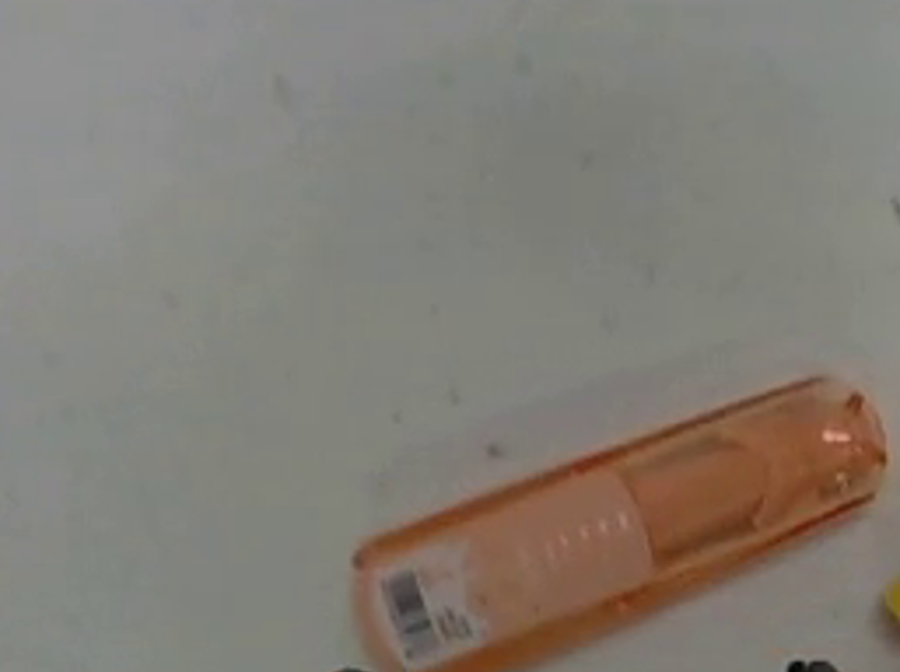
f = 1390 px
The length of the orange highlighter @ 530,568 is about 8.6 cm.
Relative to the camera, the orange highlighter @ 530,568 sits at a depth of 21.0 cm.
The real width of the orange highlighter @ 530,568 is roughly 2.5 cm.
